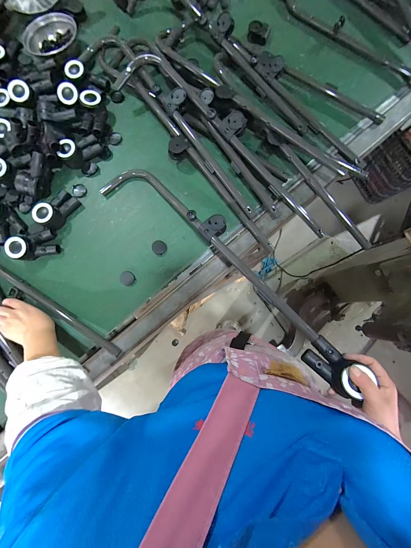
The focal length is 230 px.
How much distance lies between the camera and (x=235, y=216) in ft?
1.883

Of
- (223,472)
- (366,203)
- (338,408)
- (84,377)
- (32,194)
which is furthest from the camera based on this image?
(366,203)

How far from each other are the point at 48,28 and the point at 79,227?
570 mm

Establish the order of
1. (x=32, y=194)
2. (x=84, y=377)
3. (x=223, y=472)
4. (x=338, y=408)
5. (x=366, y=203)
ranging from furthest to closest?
1. (x=366, y=203)
2. (x=32, y=194)
3. (x=84, y=377)
4. (x=338, y=408)
5. (x=223, y=472)

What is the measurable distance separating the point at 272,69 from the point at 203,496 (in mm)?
826

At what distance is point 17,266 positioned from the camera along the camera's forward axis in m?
0.571

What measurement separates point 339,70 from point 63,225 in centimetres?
86.0

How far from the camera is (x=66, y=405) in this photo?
0.317 metres

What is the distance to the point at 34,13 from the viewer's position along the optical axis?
657 mm

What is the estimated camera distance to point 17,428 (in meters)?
0.292

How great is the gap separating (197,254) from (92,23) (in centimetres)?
78.4

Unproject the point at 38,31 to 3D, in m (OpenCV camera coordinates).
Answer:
(-0.460, -0.667, 0.633)

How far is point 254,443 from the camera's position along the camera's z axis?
19.4cm

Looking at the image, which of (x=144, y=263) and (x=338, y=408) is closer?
(x=338, y=408)

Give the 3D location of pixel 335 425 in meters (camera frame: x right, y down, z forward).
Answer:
(0.122, 0.143, 0.218)

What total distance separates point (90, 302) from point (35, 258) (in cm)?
17.9

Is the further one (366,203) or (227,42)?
(366,203)

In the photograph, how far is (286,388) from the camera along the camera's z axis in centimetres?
23.9

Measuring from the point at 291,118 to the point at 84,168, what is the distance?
0.560m

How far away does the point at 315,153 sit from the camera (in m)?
0.601

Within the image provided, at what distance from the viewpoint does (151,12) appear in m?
0.708

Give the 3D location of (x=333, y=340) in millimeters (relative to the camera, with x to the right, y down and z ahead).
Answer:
(734, 377, 1317)

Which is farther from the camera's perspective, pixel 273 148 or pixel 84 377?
pixel 273 148
